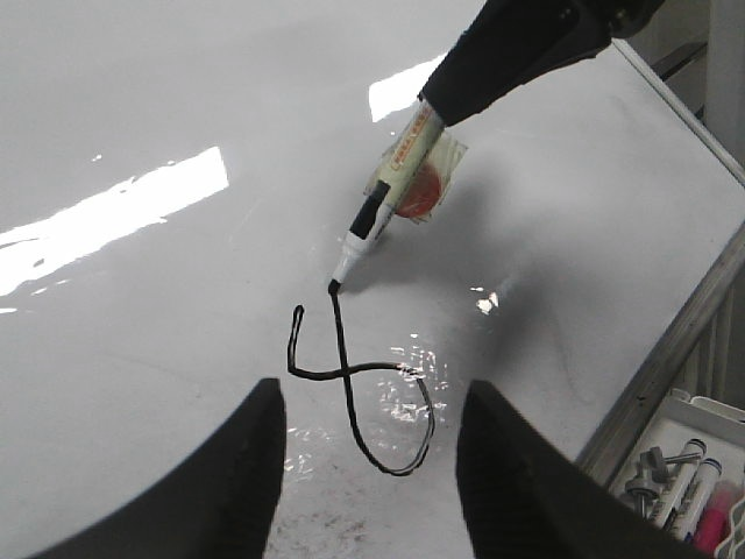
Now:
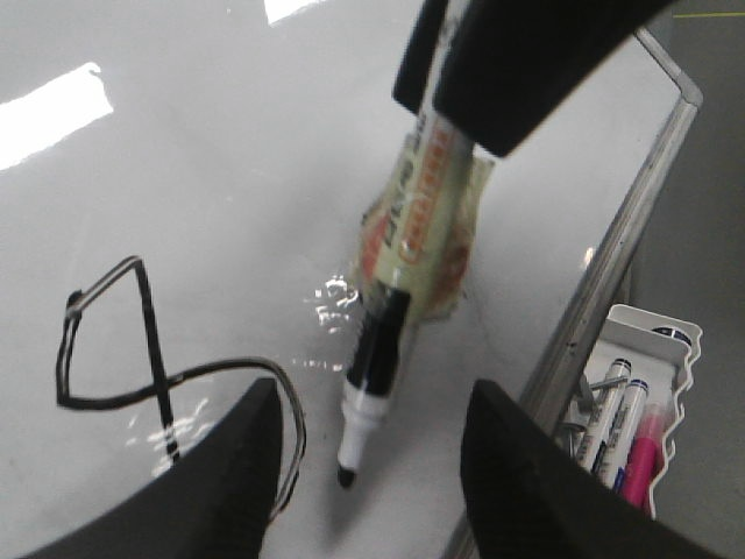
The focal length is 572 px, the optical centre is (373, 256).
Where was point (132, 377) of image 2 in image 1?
[329, 363]
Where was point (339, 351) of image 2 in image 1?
[457, 370]
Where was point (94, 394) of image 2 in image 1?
[308, 369]
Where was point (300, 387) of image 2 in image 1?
[431, 390]
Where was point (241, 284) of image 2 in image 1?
[394, 314]
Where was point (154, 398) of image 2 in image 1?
[341, 378]
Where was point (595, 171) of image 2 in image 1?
[669, 263]
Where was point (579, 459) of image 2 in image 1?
[650, 520]
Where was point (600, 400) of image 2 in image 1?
[673, 472]
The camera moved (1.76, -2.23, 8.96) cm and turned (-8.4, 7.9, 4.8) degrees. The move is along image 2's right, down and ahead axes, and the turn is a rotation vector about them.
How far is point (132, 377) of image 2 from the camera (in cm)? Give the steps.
In image 1: (329, 363)
Lens distortion: small
Corrected for the turn = (329, 363) rotated by (8.4, -7.9, -4.8) degrees = (255, 286)
Shift in x = 255 - 132 = 123 px
Pixels from centre = 255 - 373 = -118 px
Depth = (focal length · move right - pixels from centre · move ahead) / shift = (572 · 1.76 - (-118) · 8.96) / 123 = (1006.72 - (-1057.28)) / 123 = 2064 / 123 = 16.8 cm
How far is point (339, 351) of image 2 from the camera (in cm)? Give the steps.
In image 1: (457, 370)
Lens distortion: small
Corrected for the turn = (457, 370) rotated by (8.4, -7.9, -4.8) degrees = (382, 280)
Shift in y = 280 - 351 = -71 px
Pixels from centre = 280 - 256 = 24 px
Depth = (focal length · move down - pixels from centre · move ahead) / shift = (572 · (-2.23) - 24 · 8.96) / (-71) = (-1275.56 - 215.04) / (-71) = -1490.6 / (-71) = 21.0 cm
